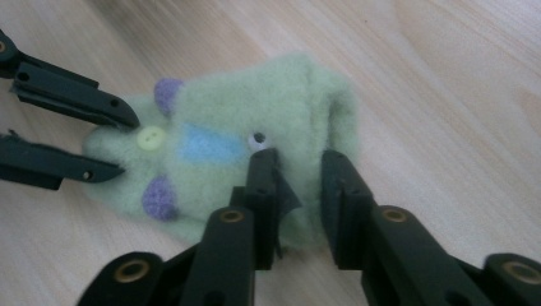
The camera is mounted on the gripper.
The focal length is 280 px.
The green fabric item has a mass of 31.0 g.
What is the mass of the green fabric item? 31.0 g
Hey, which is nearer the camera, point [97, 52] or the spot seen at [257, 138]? The spot seen at [257, 138]
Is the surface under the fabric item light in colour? Yes, it is a pale wood-like surface.
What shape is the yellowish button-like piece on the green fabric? It is round.
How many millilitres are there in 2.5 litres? 2500 millilitres
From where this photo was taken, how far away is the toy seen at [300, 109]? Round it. Approx. 8 cm
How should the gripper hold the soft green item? Gently, without pulling on the attached pieces.
